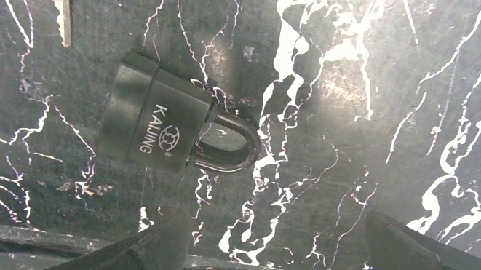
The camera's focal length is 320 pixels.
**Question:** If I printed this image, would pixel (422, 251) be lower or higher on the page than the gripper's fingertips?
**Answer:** lower

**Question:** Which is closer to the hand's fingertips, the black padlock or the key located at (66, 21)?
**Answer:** the black padlock

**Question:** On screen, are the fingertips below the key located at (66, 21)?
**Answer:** yes

